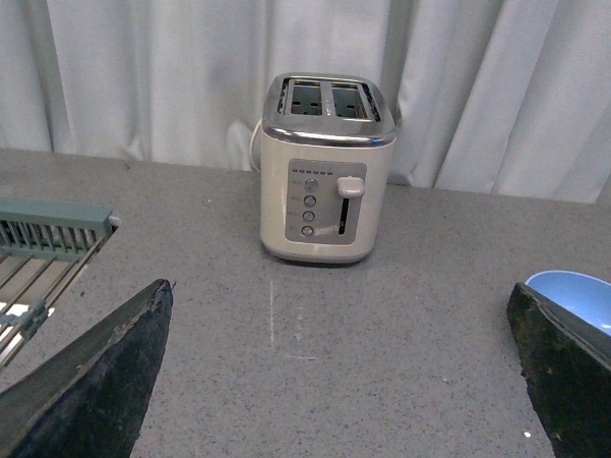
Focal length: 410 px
* **the toaster camera range:** 437 mm
